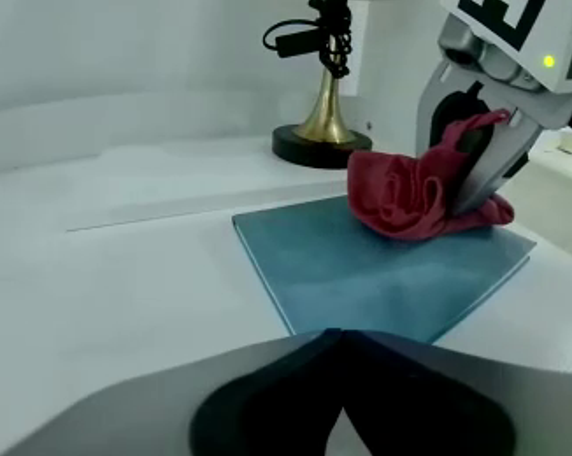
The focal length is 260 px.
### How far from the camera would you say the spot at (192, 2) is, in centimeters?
About 29.2 cm from the camera.

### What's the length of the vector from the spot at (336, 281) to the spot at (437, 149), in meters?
Just about 0.110 m.

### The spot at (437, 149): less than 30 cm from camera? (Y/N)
Y

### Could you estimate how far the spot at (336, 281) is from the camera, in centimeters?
About 14.6 cm.

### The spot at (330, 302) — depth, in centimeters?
Estimated at 13.3 cm.

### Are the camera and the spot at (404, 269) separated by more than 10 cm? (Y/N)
Y

